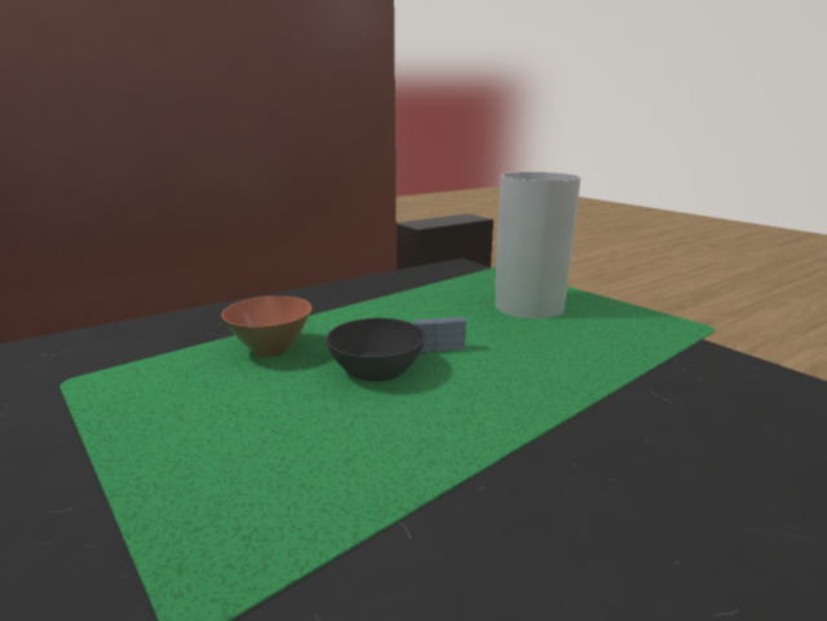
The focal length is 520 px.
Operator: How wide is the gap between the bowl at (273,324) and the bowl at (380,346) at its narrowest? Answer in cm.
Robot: 3.1
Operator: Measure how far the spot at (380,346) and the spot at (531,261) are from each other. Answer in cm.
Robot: 20.7
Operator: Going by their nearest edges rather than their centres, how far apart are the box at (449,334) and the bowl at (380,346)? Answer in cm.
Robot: 0.5
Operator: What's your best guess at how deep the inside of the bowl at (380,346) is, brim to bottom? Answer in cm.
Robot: 3.0
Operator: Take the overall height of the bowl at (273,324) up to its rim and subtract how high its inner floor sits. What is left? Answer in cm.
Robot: 3.8
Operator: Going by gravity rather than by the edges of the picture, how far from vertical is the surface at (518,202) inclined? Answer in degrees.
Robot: 0
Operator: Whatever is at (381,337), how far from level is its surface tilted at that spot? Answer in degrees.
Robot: 59
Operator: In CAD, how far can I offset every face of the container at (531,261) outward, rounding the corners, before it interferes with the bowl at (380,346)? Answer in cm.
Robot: 16.3
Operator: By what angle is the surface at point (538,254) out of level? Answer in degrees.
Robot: 89
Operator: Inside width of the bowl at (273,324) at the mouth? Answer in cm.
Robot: 8.5
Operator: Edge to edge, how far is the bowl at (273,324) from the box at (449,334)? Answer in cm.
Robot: 10.6
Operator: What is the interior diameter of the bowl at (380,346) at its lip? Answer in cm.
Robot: 9.0
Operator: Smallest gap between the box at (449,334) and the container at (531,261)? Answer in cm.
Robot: 11.0
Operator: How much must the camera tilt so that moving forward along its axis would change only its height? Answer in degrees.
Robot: 69
